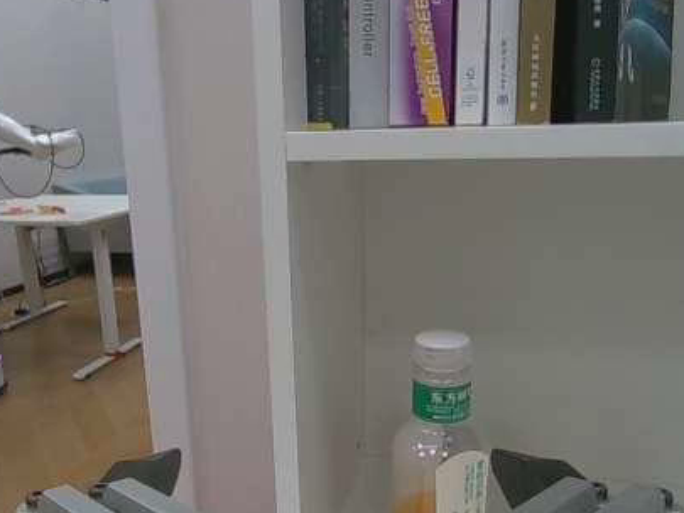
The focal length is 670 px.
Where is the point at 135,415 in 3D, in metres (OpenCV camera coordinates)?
(-0.755, 0.585, 2.360)

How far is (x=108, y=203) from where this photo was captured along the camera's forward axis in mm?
3236

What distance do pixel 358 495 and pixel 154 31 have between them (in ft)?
1.54

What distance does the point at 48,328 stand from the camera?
11.202ft

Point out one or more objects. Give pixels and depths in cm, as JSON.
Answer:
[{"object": "small bottle", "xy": [439, 436], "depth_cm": 42.7}]

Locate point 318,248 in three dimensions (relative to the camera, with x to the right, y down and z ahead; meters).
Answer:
(-0.017, -0.005, 0.470)

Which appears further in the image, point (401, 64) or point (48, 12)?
point (48, 12)

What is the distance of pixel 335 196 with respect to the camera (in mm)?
516

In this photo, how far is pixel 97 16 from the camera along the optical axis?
15.739 feet

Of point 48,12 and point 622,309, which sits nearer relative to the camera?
point 622,309

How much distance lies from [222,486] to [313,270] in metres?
0.38

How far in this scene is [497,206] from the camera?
59.2 centimetres

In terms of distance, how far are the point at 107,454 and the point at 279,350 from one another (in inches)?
73.90

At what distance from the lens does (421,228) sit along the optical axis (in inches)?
24.09

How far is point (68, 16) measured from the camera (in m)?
4.51

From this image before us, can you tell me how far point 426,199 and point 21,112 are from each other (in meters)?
4.09

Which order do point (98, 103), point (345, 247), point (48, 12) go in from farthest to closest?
point (98, 103), point (48, 12), point (345, 247)

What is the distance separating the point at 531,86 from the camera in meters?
0.40
